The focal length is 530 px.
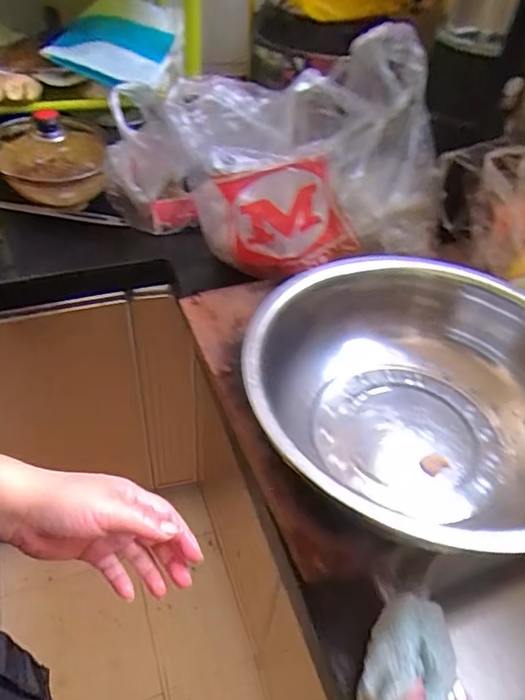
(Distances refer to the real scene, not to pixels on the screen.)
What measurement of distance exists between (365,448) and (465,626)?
263 millimetres

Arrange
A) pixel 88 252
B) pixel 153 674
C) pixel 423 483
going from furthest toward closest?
pixel 153 674 → pixel 88 252 → pixel 423 483

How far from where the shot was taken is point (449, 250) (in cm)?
79.3

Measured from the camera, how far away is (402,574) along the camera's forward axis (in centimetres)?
50.8

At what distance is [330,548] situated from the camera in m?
0.461

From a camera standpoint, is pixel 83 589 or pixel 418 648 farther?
pixel 83 589

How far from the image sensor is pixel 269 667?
111.9cm

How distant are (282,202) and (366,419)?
296mm

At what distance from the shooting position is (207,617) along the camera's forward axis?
1.198 meters

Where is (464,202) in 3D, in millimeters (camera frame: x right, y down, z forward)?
(298, -218, 788)

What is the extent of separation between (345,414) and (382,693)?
0.258 m

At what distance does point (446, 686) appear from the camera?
0.403 m

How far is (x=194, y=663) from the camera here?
114.3cm

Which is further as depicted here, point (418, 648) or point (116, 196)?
point (116, 196)

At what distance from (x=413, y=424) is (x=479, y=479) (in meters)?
0.083

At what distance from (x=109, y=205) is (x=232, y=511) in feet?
2.564

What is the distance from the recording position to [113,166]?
820mm

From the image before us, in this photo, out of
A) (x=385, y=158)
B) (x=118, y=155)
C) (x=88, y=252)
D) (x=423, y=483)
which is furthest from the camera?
(x=88, y=252)

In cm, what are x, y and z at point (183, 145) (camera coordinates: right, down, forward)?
(-10.0, -26.2, 68.1)

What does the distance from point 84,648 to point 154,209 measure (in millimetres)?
954

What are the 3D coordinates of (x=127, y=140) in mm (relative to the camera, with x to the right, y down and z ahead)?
(-192, -298, 757)

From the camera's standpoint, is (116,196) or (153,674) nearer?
(116,196)

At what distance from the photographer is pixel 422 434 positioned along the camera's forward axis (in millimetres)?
558
